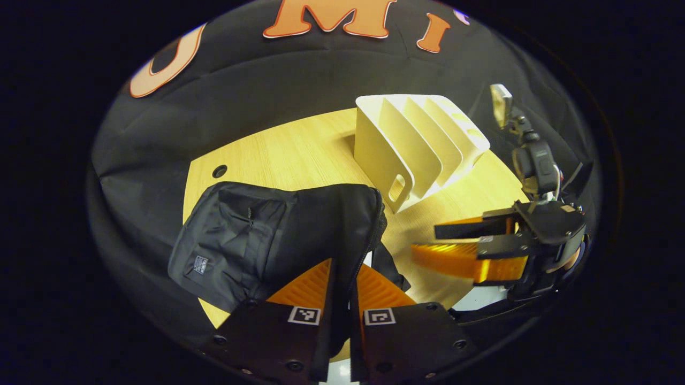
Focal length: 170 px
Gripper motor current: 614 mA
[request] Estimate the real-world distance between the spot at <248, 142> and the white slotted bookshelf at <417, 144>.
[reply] 0.510 m or so.
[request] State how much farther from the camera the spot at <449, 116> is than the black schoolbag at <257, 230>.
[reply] The spot at <449, 116> is 0.086 m farther back.
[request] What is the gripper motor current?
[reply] The gripper motor current is 614 mA.
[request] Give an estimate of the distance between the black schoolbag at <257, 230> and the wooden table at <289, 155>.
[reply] Estimated: 0.270 m.
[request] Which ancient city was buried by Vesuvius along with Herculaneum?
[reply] Pompeii
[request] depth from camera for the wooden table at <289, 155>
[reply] 0.457 m, roughly.
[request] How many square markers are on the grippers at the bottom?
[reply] Two
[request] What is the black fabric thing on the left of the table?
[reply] A bag
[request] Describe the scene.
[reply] A black bag and a white slotted rack sit on a light wooden table, with dark cloth around it and large orange letters behind. Grippers with orange fingers reach in from the bottom and the right.
